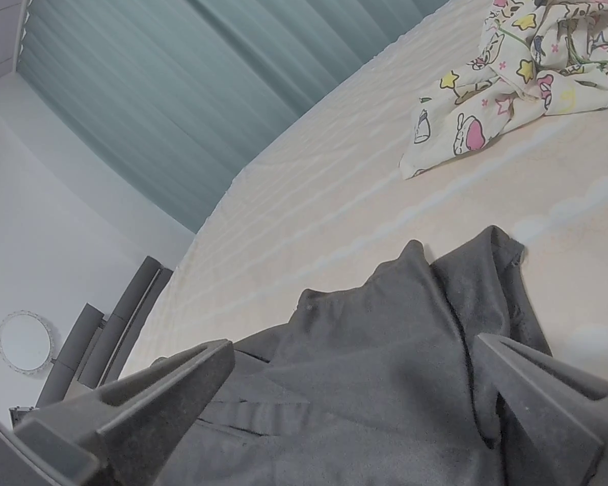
spatial distance the point at (362, 86) to the point at (183, 244) (millimetres): 2318
measured distance the point at (227, 205) to the point at (267, 84) (millimetres): 832
depth of the point at (362, 86) (millimetres): 712
the point at (227, 205) depth (millimetres): 1118
distance camera to the point at (362, 144) (millimetres): 411
lens-to-point at (183, 244) distance (millimetres): 2527
spatial distance the point at (175, 245) to the point at (191, 313) (millimetres): 2138
depth to the point at (267, 84) (millimetres): 1410
